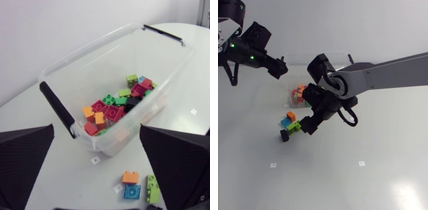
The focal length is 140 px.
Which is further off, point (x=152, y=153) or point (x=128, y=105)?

The more distant is point (x=128, y=105).

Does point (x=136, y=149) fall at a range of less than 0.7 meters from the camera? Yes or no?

yes

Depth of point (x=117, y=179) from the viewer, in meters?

I'd estimate 0.278 meters.

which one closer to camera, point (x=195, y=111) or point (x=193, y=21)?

Point (x=195, y=111).

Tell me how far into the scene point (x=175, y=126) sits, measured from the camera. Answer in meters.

0.330 meters, roughly.

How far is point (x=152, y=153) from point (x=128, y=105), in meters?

Just about 0.233 meters.

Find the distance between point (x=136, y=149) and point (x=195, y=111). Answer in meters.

Just about 0.208 meters.

